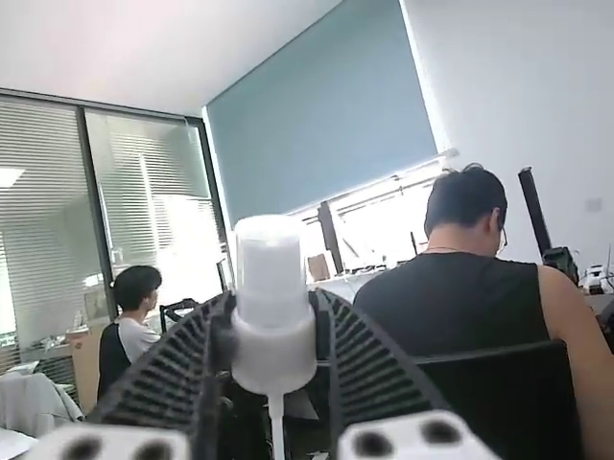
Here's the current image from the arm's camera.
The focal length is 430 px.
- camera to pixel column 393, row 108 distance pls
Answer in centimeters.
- About 242.0 centimeters.
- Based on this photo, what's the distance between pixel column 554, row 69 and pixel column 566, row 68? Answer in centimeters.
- roughly 4.5 centimeters
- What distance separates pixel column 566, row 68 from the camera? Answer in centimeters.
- 192.1 centimeters, roughly.
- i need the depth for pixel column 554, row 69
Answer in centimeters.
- I'd estimate 194.8 centimeters.
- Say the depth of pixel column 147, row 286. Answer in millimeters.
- Pixel column 147, row 286 sits about 2007 millimeters away.
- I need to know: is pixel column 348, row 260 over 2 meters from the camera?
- Yes.
